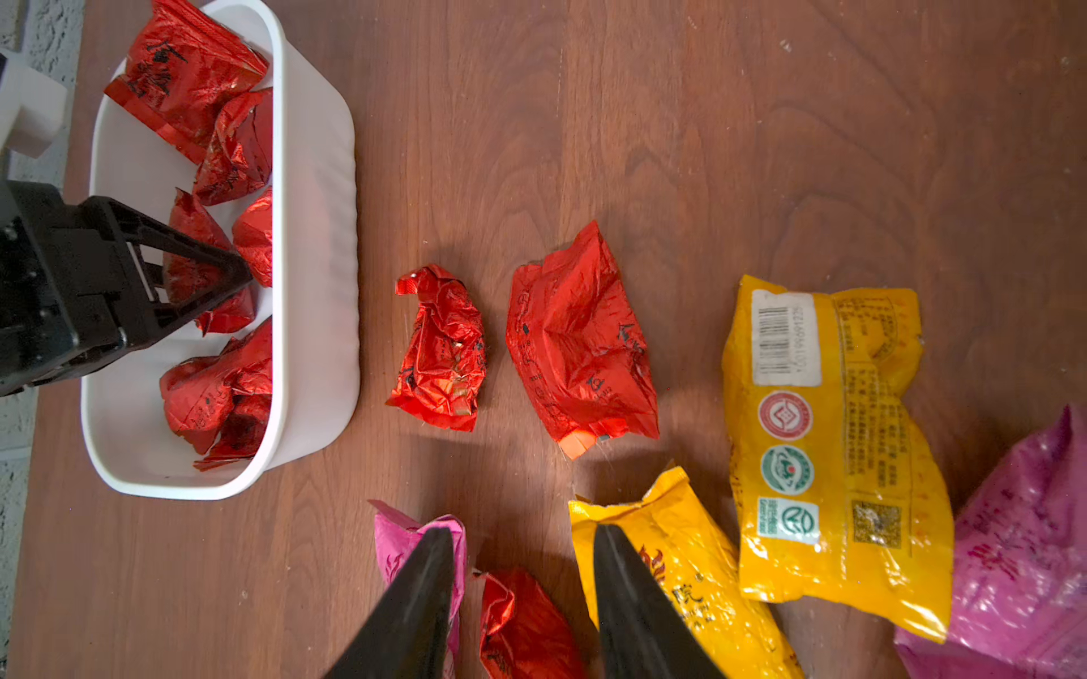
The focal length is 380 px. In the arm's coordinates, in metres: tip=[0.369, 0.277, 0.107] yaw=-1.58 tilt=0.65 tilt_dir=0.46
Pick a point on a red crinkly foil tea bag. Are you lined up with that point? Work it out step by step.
Red crinkly foil tea bag: at (575, 340)
Going straight down, the gripper lands at: (593, 469)
Offset right in the picture ≈ -0.004 m
Offset up in the picture ≈ 0.056 m
Picture right, in the arm's axes = (cos(yaw), sin(yaw)) = (cos(-1.58), sin(-1.58)) = (-0.009, -1.000)
Picture up, in the arm's axes = (-sin(yaw), cos(yaw)) = (1.000, -0.009)
Move = offset right · picture right + offset up · picture up = -0.004 · (-0.009, -1.000) + 0.056 · (1.000, -0.009) = (0.056, 0.003) m
Goal = tip + move = (0.369, 0.277) + (0.056, 0.003) = (0.425, 0.280) m
Distance to move = √(0.056² + 0.003²) = 0.056 m
Lined up (within 0.02 m)? 0.056 ≥ 0.02, so no
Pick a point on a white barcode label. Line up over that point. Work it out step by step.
White barcode label: at (783, 314)
Going straight down, the gripper lands at: (593, 469)
Offset right in the picture ≈ 0.074 m
Offset up in the picture ≈ 0.063 m
Picture right, in the arm's axes = (cos(yaw), sin(yaw)) = (cos(-1.58), sin(-1.58)) = (-0.009, -1.000)
Picture up, in the arm's axes = (-sin(yaw), cos(yaw)) = (1.000, -0.009)
Move = offset right · picture right + offset up · picture up = 0.074 · (-0.009, -1.000) + 0.063 · (1.000, -0.009) = (0.062, -0.075) m
Goal = tip + move = (0.369, 0.277) + (0.062, -0.075) = (0.431, 0.202) m
Distance to move = √(0.062² + (-0.075)²) = 0.097 m
Lined up already (within 0.02 m)? 0.097 ≥ 0.02, so no
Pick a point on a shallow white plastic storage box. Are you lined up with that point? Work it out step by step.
Shallow white plastic storage box: at (141, 458)
Going straight down, the gripper lands at: (593, 469)
Offset right in the picture ≈ -0.253 m
Offset up in the picture ≈ -0.003 m
Picture right, in the arm's axes = (cos(yaw), sin(yaw)) = (cos(-1.58), sin(-1.58)) = (-0.009, -1.000)
Picture up, in the arm's axes = (-sin(yaw), cos(yaw)) = (1.000, -0.009)
Move = offset right · picture right + offset up · picture up = -0.253 · (-0.009, -1.000) + (-0.003) · (1.000, -0.009) = (-0.001, 0.253) m
Goal = tip + move = (0.369, 0.277) + (-0.001, 0.253) = (0.368, 0.530) m
Distance to move = √((-0.001)² + 0.253²) = 0.253 m
Lined up (within 0.02 m)? 0.253 ≥ 0.02, so no
